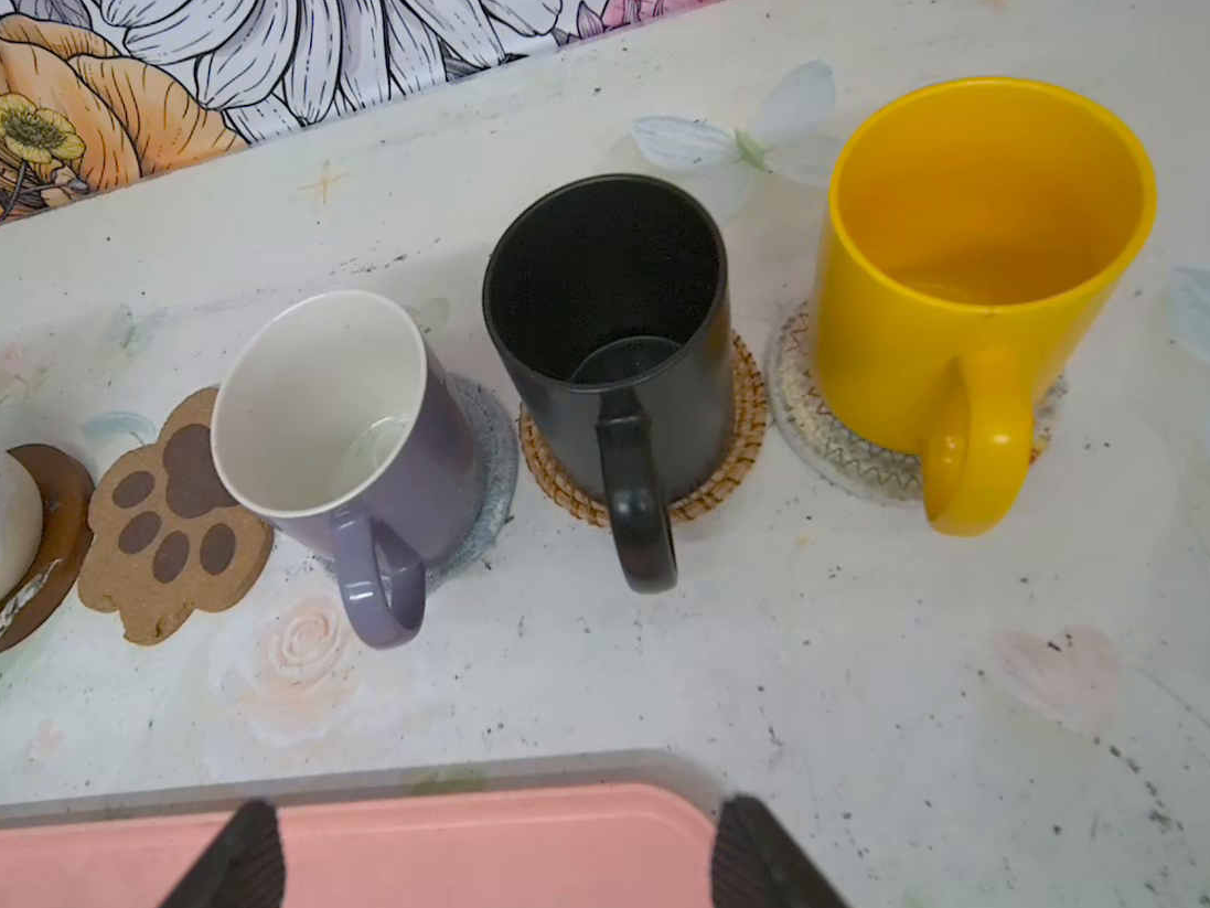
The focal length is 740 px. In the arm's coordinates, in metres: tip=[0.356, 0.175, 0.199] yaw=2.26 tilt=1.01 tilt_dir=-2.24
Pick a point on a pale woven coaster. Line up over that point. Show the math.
Pale woven coaster: at (827, 430)
Where the gripper would land: (658, 850)
Offset right in the picture ≈ 0.082 m
Offset up in the picture ≈ 0.136 m
Picture right, in the arm's axes = (cos(yaw), sin(yaw)) = (cos(2.26), sin(2.26)) = (-0.636, 0.772)
Picture up, in the arm's axes = (-sin(yaw), cos(yaw)) = (-0.772, -0.636)
Move = offset right · picture right + offset up · picture up = 0.082 · (-0.636, 0.772) + 0.136 · (-0.772, -0.636) = (-0.157, -0.023) m
Goal = tip + move = (0.356, 0.175) + (-0.157, -0.023) = (0.199, 0.152) m
Length of the move = √((-0.157)² + (-0.023)²) = 0.159 m
Already lined up (within 0.02 m)? 0.159 ≥ 0.02, so no
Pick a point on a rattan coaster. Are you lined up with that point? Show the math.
Rattan coaster: at (719, 483)
Where the gripper would land: (658, 850)
Offset right in the picture ≈ 0.038 m
Offset up in the picture ≈ 0.122 m
Picture right, in the arm's axes = (cos(yaw), sin(yaw)) = (cos(2.26), sin(2.26)) = (-0.636, 0.772)
Picture up, in the arm's axes = (-sin(yaw), cos(yaw)) = (-0.772, -0.636)
Move = offset right · picture right + offset up · picture up = 0.038 · (-0.636, 0.772) + 0.122 · (-0.772, -0.636) = (-0.118, -0.048) m
Goal = tip + move = (0.356, 0.175) + (-0.118, -0.048) = (0.238, 0.127) m
Length of the move = √((-0.118)² + (-0.048)²) = 0.127 m
Lined up (within 0.02 m)? 0.127 ≥ 0.02, so no
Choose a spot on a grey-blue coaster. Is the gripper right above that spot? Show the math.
Grey-blue coaster: at (491, 467)
Where the gripper would land: (658, 850)
Offset right in the picture ≈ -0.059 m
Offset up in the picture ≈ 0.142 m
Picture right, in the arm's axes = (cos(yaw), sin(yaw)) = (cos(2.26), sin(2.26)) = (-0.636, 0.772)
Picture up, in the arm's axes = (-sin(yaw), cos(yaw)) = (-0.772, -0.636)
Move = offset right · picture right + offset up · picture up = -0.059 · (-0.636, 0.772) + 0.142 · (-0.772, -0.636) = (-0.072, -0.136) m
Goal = tip + move = (0.356, 0.175) + (-0.072, -0.136) = (0.284, 0.039) m
Length of the move = √((-0.072)² + (-0.136)²) = 0.154 m
Lined up (within 0.02 m)? 0.154 ≥ 0.02, so no
